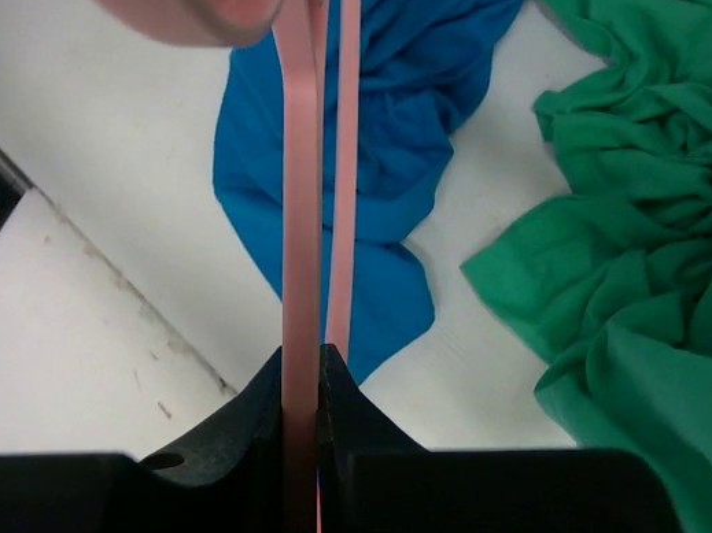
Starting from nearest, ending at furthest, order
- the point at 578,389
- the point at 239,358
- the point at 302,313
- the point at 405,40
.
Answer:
the point at 302,313 → the point at 578,389 → the point at 405,40 → the point at 239,358

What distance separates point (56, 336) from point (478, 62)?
0.41 meters

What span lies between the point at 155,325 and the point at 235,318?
0.241 ft

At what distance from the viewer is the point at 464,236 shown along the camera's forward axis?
39.3 cm

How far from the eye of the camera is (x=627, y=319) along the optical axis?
12.65 inches

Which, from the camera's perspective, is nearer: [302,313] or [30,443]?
[302,313]

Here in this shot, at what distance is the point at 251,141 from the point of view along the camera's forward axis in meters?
0.40

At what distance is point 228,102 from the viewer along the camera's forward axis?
412 mm

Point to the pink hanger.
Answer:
(298,200)

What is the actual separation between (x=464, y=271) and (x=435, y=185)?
65mm

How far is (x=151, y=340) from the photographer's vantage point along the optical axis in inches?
17.57

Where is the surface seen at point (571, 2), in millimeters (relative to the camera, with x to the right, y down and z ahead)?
(145, -179, 377)

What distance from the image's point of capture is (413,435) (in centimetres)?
39.5

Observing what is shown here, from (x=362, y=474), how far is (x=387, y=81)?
0.37 m

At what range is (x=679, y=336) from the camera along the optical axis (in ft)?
1.02

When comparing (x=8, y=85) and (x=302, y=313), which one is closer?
(x=302, y=313)

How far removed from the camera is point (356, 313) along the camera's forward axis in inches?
15.13

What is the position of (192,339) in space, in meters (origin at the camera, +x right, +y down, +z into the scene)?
(-0.135, 0.060, 0.439)
